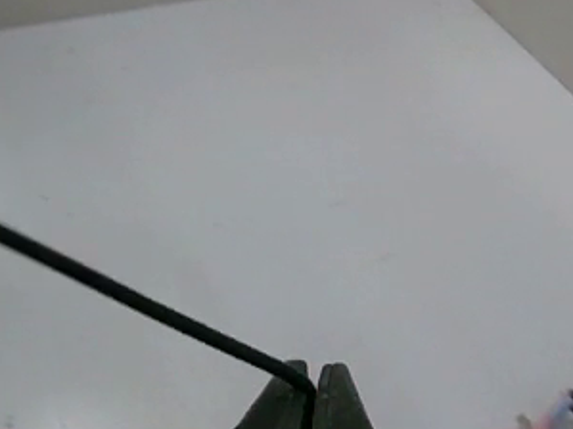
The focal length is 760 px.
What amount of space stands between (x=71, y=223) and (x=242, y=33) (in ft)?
0.964

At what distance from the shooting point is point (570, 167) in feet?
2.298

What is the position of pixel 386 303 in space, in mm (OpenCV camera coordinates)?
(75, 67, 561)

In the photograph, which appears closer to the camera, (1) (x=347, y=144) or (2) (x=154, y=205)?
(2) (x=154, y=205)

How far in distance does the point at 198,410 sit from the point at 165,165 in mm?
225

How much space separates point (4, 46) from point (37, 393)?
1.174 ft

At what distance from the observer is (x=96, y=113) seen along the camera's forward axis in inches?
25.99

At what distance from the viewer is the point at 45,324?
1.685 feet

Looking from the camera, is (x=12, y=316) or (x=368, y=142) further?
(x=368, y=142)

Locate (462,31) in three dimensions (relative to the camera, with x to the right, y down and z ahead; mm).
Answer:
(194, -200, 834)

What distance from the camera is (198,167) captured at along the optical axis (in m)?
0.634

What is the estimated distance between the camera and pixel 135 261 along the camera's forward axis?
558 millimetres

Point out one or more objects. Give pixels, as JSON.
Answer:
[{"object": "cable", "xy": [6, 238]}]

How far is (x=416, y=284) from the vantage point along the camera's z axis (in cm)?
57.7

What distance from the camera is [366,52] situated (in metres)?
0.778

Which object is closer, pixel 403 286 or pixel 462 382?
pixel 462 382

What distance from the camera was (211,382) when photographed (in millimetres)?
497

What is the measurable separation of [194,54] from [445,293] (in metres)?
0.339
